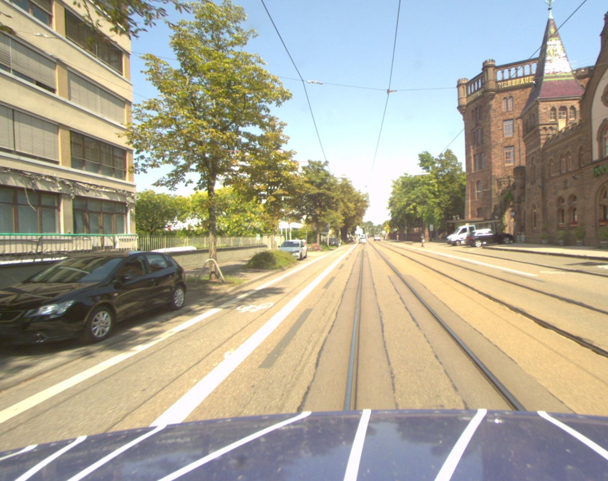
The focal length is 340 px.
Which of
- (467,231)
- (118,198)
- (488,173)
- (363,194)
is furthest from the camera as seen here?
(363,194)

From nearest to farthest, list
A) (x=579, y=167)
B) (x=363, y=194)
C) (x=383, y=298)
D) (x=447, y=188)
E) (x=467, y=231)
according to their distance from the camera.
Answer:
1. (x=383, y=298)
2. (x=579, y=167)
3. (x=467, y=231)
4. (x=363, y=194)
5. (x=447, y=188)

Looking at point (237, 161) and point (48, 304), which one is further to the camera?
point (237, 161)

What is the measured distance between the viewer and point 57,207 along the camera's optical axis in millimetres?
23579

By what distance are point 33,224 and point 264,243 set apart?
15535 millimetres

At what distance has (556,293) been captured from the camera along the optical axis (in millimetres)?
8017

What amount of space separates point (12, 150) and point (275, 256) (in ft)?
48.2

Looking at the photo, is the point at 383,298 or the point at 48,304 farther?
the point at 383,298

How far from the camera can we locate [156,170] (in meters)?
12.4

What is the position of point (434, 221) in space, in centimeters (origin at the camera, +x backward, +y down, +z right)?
(-6226, -368, 2547)

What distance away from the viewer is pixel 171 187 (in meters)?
14.2

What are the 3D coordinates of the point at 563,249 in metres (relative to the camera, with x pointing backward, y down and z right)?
(-19.97, 0.62, 17.44)

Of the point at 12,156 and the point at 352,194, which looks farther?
the point at 352,194

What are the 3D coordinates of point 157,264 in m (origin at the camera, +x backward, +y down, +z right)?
(-8.35, 0.53, -3.11)

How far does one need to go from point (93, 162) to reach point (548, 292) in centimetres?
2806

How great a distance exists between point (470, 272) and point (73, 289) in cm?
1286

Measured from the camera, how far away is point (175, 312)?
8.64 m

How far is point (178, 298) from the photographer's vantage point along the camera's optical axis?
29.1ft

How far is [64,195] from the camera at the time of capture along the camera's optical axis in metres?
23.9

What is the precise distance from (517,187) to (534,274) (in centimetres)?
2305

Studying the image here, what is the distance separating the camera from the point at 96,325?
20.7 ft

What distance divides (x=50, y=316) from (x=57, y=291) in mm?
841

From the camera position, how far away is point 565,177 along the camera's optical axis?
21677 mm
